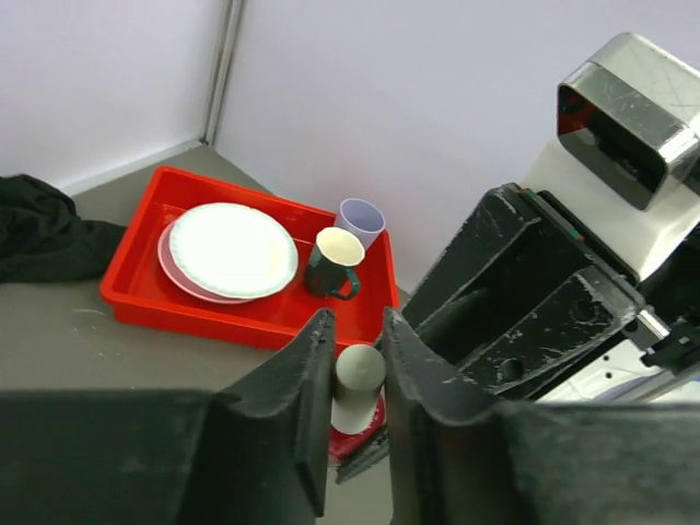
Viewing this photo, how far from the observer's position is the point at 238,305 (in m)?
0.692

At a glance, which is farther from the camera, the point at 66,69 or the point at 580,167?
the point at 66,69

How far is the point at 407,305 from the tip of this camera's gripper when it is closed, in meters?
0.032

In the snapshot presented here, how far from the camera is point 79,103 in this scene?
0.657m

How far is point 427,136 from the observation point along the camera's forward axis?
74.2cm

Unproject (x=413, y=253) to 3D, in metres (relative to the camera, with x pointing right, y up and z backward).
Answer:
(0.118, 0.020, -0.870)

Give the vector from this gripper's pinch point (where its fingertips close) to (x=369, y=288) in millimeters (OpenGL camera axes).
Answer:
(25, -29, -669)

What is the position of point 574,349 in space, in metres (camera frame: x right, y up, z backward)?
(0.073, -0.029, -0.140)

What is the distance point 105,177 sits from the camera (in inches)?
30.26

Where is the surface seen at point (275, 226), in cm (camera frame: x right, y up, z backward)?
(-14.6, 6.6, -77.5)

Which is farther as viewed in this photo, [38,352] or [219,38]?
[219,38]

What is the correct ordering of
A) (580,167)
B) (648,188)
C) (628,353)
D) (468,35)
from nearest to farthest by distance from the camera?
(648,188)
(580,167)
(628,353)
(468,35)

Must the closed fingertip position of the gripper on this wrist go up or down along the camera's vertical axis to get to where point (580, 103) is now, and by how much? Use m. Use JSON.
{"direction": "up", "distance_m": 0.066}

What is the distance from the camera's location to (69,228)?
1.959 ft

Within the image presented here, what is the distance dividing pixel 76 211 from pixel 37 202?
0.190 feet

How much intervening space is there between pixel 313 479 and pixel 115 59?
2.565 feet

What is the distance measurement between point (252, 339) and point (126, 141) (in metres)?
0.461

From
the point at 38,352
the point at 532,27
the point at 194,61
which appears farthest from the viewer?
the point at 194,61

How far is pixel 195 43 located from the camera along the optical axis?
30.70 inches

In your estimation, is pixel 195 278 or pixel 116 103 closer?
pixel 195 278

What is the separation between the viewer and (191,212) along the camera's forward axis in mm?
718

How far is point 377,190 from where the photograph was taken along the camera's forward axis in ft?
2.758

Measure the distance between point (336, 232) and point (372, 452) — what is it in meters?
0.582

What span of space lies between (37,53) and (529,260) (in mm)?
689

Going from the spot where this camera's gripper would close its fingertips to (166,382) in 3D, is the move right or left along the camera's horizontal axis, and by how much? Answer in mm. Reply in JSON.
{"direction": "left", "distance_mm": 255}

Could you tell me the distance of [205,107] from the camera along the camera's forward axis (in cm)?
91.9

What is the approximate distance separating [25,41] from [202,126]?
0.420m
